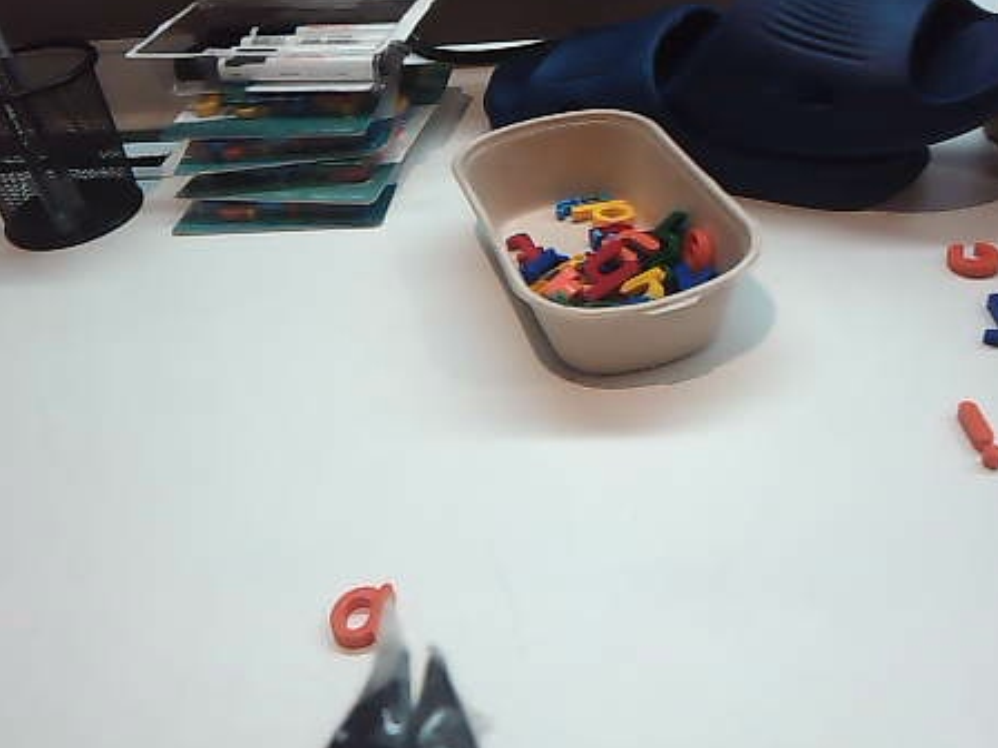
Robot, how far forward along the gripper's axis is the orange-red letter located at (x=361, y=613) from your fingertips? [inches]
7.3 inches.
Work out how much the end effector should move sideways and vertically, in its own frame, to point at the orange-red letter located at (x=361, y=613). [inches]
1.8 inches left, 8.1 inches down.
